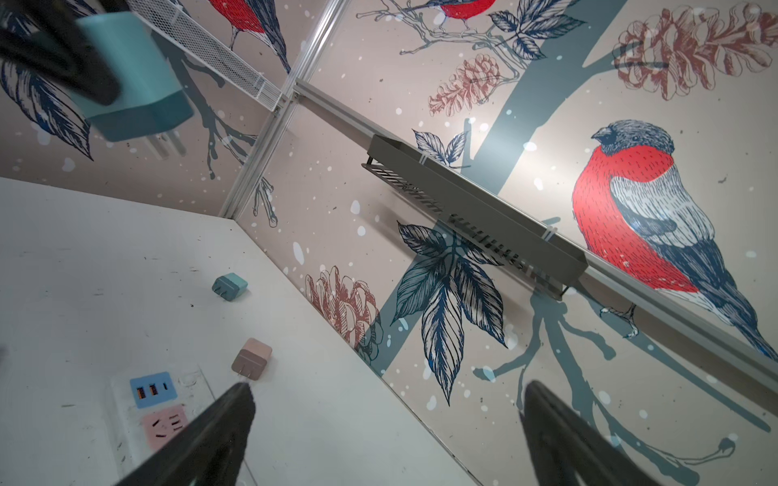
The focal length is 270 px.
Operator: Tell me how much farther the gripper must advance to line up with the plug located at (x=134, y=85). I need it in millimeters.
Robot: 80 mm
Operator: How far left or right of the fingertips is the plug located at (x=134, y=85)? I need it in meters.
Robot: left by 0.114 m
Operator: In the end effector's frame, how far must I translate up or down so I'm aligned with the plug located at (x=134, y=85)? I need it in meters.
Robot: up by 0.090 m
